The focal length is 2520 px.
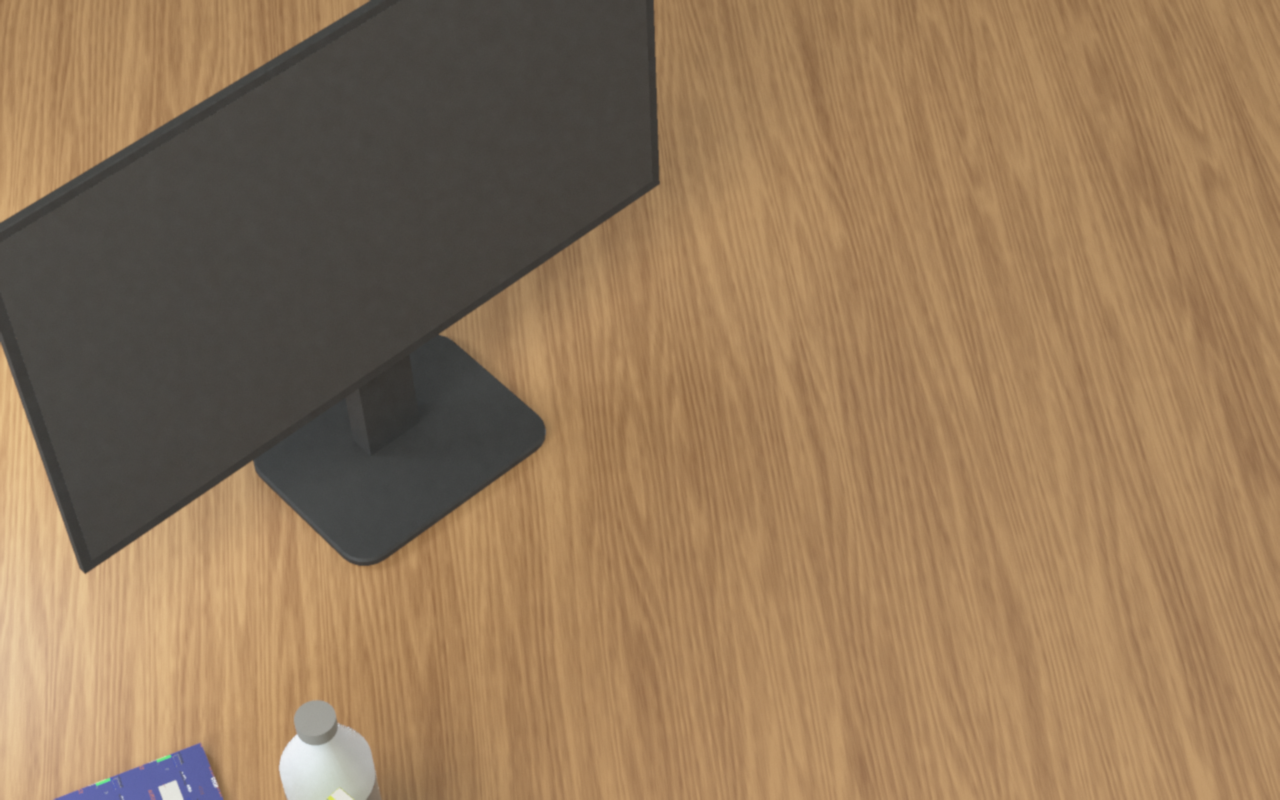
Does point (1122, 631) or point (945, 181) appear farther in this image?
point (945, 181)

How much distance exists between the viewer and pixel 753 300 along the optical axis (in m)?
2.313

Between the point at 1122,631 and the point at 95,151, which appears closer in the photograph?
the point at 1122,631

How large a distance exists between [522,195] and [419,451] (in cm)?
25.3

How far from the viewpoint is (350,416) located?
7.159 ft

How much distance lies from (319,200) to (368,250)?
91 millimetres

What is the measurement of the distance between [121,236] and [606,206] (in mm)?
538

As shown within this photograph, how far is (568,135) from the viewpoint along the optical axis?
2106 mm

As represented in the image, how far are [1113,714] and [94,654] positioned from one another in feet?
2.747

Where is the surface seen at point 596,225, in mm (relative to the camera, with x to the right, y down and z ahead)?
(-38, -154, 2216)

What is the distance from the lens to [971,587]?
210.5 centimetres

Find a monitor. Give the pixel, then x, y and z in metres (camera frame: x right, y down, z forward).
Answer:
(323, 268), at (-0.249, -0.103, 1.980)

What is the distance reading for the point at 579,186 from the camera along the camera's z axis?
7.091 feet

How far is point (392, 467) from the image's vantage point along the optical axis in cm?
219.0

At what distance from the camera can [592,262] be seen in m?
2.348

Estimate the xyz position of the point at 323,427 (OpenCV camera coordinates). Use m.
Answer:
(-0.279, 0.024, 2.221)

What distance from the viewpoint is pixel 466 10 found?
191.7 cm

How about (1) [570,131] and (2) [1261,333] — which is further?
(2) [1261,333]
